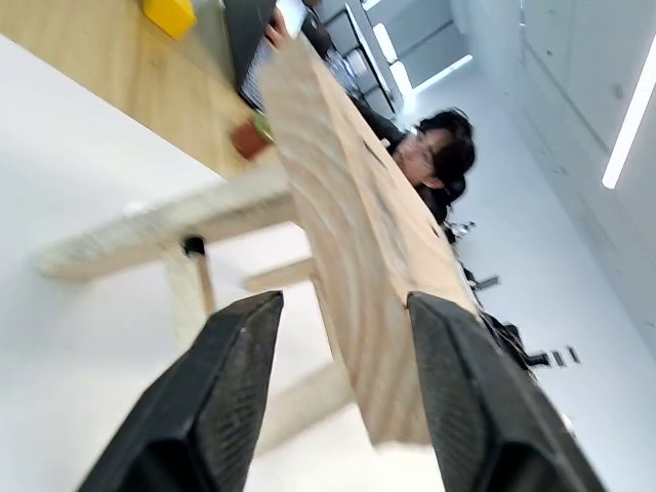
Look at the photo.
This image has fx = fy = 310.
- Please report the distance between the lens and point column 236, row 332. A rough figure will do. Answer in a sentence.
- The camera is separated from point column 236, row 332 by 70 millimeters.
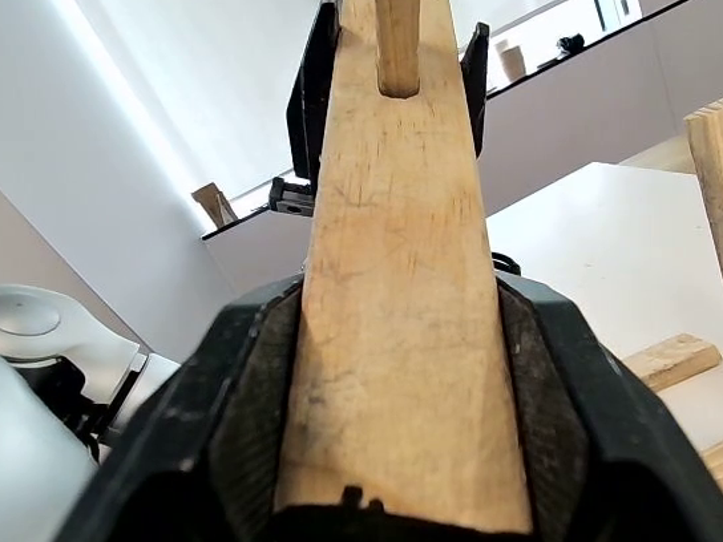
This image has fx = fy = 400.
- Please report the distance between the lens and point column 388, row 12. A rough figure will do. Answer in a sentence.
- The camera is separated from point column 388, row 12 by 105 millimeters.
